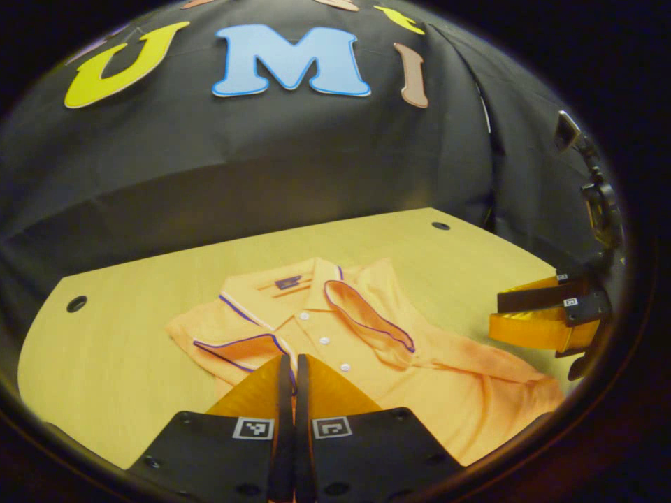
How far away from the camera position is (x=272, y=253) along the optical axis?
15.73 inches

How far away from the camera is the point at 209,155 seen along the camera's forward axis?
1.173 feet

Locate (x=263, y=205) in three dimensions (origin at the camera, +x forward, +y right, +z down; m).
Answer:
(0.461, -0.154, -0.115)

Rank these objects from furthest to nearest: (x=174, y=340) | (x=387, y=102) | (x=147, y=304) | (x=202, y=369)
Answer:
1. (x=387, y=102)
2. (x=147, y=304)
3. (x=174, y=340)
4. (x=202, y=369)

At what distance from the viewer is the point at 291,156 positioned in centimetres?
43.5

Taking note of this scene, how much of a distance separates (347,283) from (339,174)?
33.9 cm

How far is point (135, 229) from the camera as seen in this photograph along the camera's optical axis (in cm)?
34.2

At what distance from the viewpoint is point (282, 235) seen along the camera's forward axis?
47.0 cm

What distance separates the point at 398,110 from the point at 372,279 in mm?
532

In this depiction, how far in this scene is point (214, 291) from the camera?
0.949 feet

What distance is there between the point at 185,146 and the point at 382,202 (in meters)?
0.511

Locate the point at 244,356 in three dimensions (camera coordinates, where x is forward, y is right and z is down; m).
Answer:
(0.177, -0.081, 0.114)

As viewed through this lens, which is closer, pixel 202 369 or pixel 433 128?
pixel 202 369

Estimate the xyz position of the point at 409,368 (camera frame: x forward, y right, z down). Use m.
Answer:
(0.188, 0.080, 0.129)

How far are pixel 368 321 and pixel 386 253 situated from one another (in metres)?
0.205

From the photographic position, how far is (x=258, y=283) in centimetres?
29.7

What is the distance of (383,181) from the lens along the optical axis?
1.864 feet

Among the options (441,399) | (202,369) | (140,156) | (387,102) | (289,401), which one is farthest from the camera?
(387,102)

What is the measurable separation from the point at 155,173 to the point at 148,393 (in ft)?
1.454

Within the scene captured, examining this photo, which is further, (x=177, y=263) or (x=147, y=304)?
(x=177, y=263)

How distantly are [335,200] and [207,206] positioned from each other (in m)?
0.298

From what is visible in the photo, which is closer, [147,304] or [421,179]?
[147,304]

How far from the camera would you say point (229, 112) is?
0.329 m
